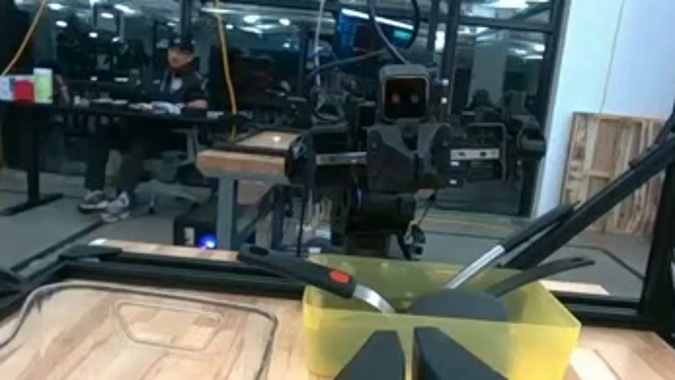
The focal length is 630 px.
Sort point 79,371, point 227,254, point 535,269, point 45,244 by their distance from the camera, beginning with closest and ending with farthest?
point 79,371, point 535,269, point 227,254, point 45,244

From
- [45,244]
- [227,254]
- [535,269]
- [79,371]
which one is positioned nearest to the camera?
[79,371]

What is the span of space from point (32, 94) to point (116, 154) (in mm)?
579

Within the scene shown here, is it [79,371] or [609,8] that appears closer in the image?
[79,371]

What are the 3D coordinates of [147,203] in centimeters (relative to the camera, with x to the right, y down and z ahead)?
(-118.9, 9.2, 399.8)

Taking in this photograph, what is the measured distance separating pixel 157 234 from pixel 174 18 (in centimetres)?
143.5

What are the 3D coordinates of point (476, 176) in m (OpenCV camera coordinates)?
(0.135, -0.012, 0.614)

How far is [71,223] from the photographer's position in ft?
12.36

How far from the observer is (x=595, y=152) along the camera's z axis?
4111mm

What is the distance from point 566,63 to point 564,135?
45.4 centimetres

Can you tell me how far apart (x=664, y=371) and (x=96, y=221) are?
144.78 inches

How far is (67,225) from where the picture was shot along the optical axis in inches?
146.23

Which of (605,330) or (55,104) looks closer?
(605,330)

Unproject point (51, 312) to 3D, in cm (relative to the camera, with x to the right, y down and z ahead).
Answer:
(-31.2, 13.5, 68.7)

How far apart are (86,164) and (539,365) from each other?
3896 millimetres

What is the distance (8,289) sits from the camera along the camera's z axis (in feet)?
2.22

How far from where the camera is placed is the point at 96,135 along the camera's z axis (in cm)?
400.9

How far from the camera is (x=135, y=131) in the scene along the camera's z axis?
156.23 inches

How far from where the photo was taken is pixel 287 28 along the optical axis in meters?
4.04

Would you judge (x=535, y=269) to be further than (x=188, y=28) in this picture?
No

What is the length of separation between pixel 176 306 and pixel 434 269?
304 mm

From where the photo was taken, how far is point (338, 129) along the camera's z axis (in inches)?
24.85

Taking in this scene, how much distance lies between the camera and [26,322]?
656 mm
